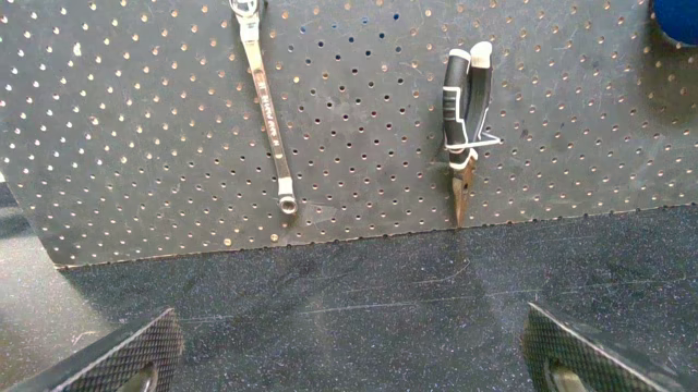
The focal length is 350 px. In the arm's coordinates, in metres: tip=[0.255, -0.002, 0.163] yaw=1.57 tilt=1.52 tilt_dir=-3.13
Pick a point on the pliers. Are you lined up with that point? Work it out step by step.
Pliers: at (469, 69)
Where the gripper would land if it went straight down: below the image
Gap right in the image ~ 0.091 m
Gap up in the image ~ 0.240 m
Image right, in the arm's axes = (cos(yaw), sin(yaw)) = (cos(1.57), sin(1.57)) = (0.001, 1.000)
Image up, in the arm's axes = (-sin(yaw), cos(yaw)) = (-1.000, 0.001)
Move = gap right * image right + gap up * image up = 0.091 * (0.001, 1.000) + 0.240 * (-1.000, 0.001) = (-0.240, 0.091) m
Target = tip + move = (0.255, -0.002) + (-0.240, 0.091) = (0.015, 0.089) m
Length of the move = sqrt((-0.240)**2 + 0.091**2) = 0.257 m
Lined up (within 0.02 m)? 0.257 >= 0.02, so no
